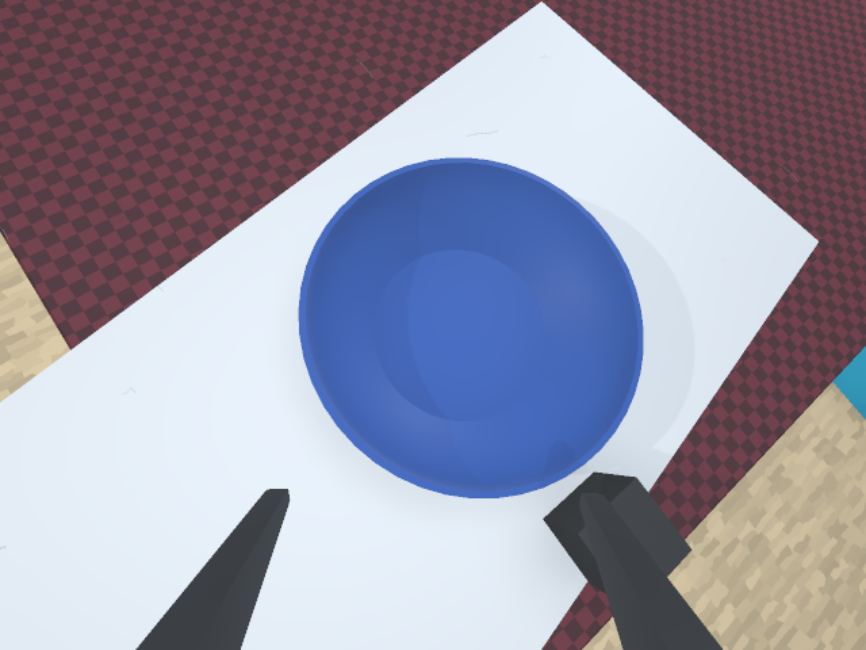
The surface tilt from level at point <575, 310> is 42 deg.
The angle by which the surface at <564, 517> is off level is 90 deg.
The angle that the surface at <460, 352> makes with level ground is 0 deg.
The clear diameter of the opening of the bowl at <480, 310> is 155 millimeters.
